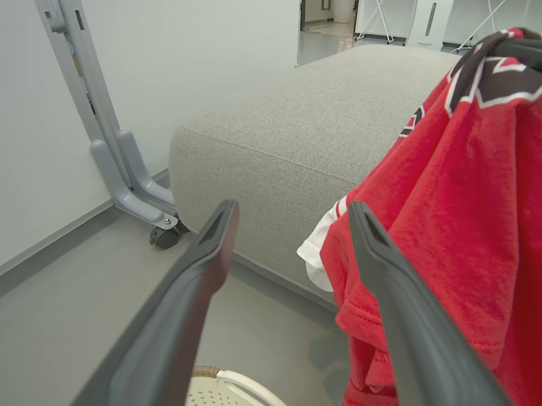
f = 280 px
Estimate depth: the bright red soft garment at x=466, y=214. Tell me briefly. The distance between the lens and the bright red soft garment at x=466, y=214 is 13.6cm.
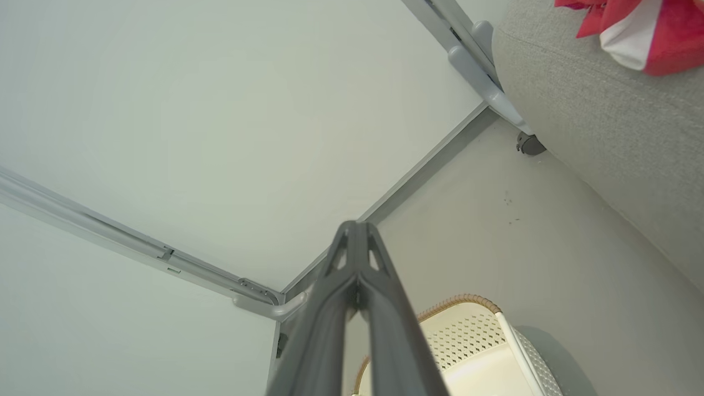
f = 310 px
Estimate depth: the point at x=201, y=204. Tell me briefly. The distance between the lens and the point at x=201, y=204 is 88.7cm.
